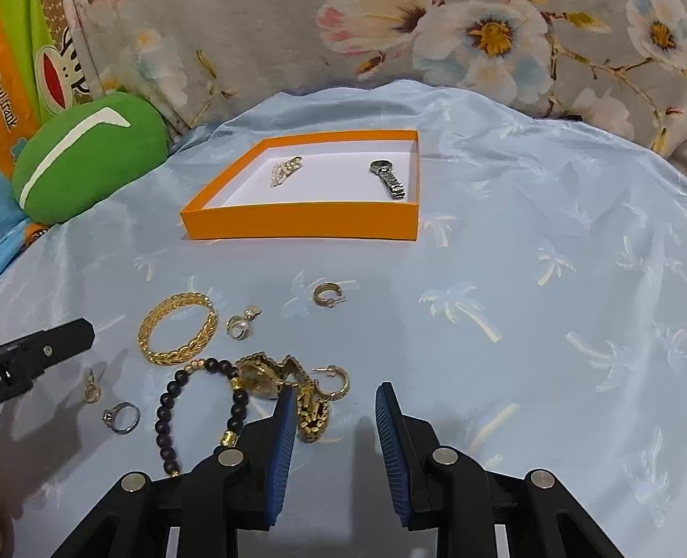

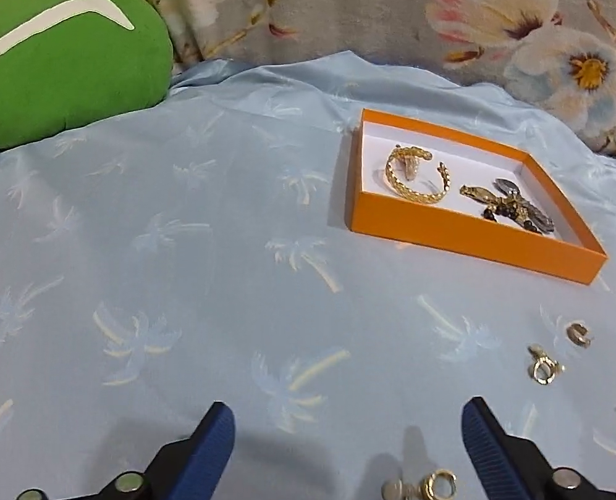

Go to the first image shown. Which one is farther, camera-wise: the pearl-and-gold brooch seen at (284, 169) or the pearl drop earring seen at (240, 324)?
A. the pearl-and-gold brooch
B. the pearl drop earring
A
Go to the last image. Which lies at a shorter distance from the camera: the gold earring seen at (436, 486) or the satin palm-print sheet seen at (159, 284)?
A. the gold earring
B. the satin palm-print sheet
A
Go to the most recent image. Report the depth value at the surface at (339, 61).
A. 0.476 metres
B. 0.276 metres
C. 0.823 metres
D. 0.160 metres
A
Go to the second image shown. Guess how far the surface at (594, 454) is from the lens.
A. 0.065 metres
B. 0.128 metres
B
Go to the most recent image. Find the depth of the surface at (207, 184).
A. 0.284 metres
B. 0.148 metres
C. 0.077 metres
A
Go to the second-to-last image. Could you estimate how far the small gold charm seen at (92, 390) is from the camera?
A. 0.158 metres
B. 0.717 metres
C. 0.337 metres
A
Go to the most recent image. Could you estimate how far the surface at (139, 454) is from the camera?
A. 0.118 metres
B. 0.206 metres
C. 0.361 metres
A
